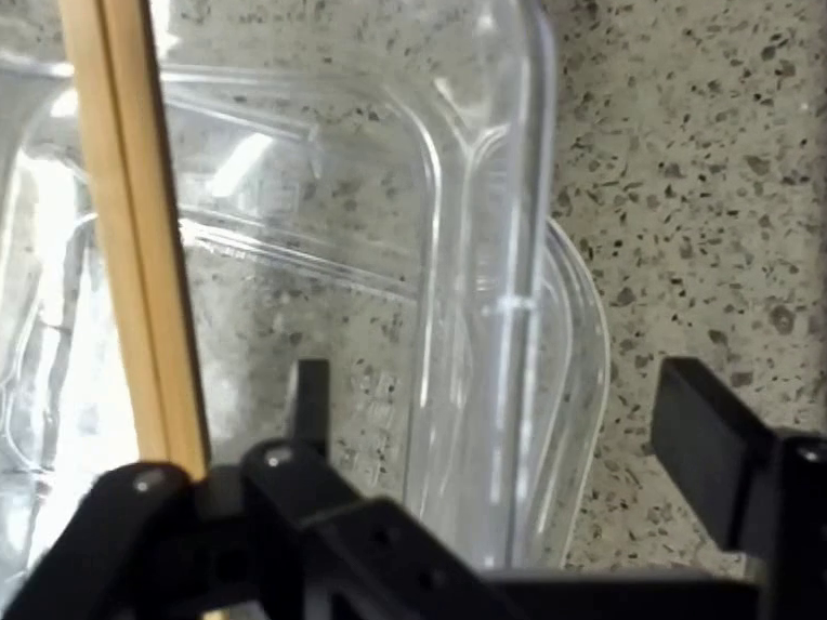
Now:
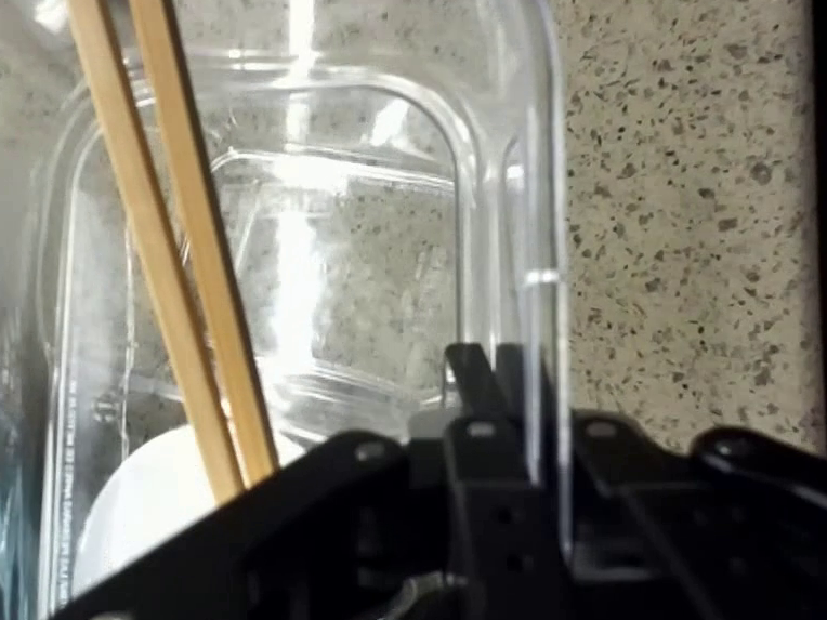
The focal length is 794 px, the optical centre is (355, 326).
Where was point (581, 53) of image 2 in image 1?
[573, 140]
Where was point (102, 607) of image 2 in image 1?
on the gripper
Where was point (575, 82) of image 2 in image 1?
[564, 173]
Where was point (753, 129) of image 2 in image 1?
[774, 264]
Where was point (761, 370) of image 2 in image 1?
hidden
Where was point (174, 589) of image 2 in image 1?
on the gripper
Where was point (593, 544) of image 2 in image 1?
on the gripper
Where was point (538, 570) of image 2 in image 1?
on the gripper
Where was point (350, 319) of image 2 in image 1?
hidden
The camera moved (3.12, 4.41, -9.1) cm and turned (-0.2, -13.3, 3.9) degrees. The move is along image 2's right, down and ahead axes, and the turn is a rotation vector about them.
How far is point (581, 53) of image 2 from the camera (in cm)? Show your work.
In image 1: (573, 140)
Lens distortion: small
With the camera's turn undone = (573, 140) rotated by (0.2, 13.3, -3.9) degrees = (774, 96)
Disparity in x = 774 - 581 = 193 px
Pixels from centre = 774 - 355 = 419 px
Depth = (focal length × move right - pixels from centre × move ahead) / disparity = (794 × 3.12 - 419 × (-9.1)) / 193 = (2477.28 - (-3812.9)) / 193 = 6290.18 / 193 = 32.6 cm
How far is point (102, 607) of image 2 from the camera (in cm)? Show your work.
In image 1: it moves with the camera, so can't triangulate
Depth by eye ≈ 8.8 cm
